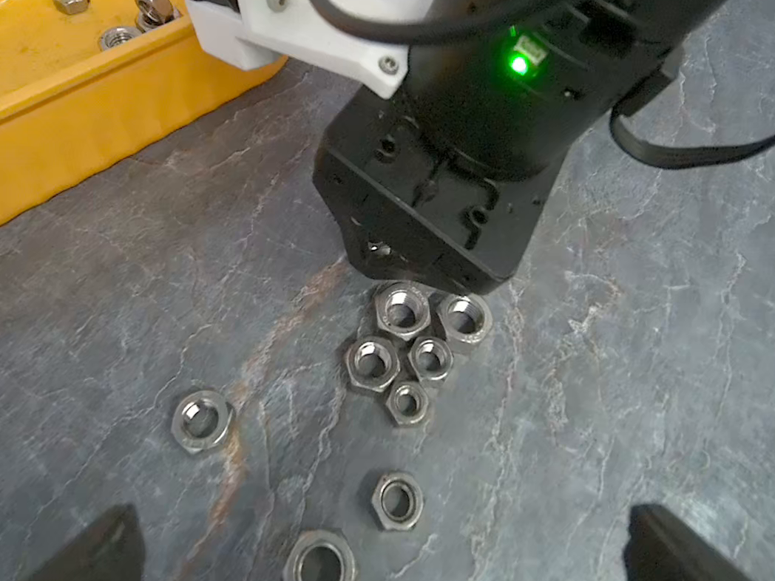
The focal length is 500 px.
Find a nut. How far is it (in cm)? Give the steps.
Position in the image: (319, 571)
Edges: (282, 572), (356, 572)
Size in pixels = 356 - 282 = 74 px
Actual size ≈ 2.6 cm
Depth = focal length · actual size / size in pixels = 500 · 2.6 / 74 = 17.6 cm
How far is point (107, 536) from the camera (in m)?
0.086
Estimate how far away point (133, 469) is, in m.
0.188
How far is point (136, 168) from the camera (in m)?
0.255
